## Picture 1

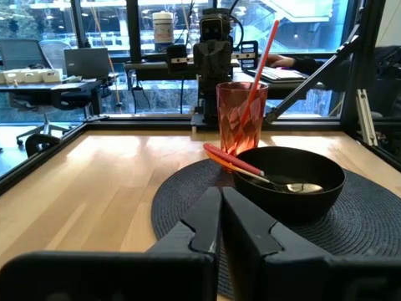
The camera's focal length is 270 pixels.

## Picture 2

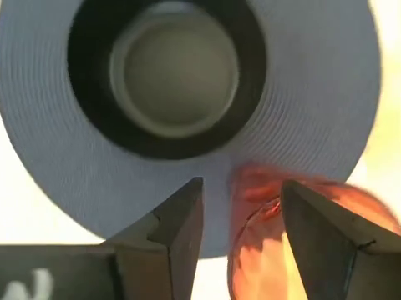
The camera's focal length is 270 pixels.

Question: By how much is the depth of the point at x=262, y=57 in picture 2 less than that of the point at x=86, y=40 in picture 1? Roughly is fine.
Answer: 301 cm.

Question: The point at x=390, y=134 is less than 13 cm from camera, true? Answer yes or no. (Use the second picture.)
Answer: No.

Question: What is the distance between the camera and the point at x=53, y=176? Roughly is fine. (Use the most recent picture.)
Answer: 27 cm.

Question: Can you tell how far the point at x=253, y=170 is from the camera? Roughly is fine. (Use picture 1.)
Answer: 41 cm.

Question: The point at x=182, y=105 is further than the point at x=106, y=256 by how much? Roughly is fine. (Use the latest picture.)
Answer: 23 cm.

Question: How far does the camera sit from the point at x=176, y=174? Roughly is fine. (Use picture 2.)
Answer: 27 cm.

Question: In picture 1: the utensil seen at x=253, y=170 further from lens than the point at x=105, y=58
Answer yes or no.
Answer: No.

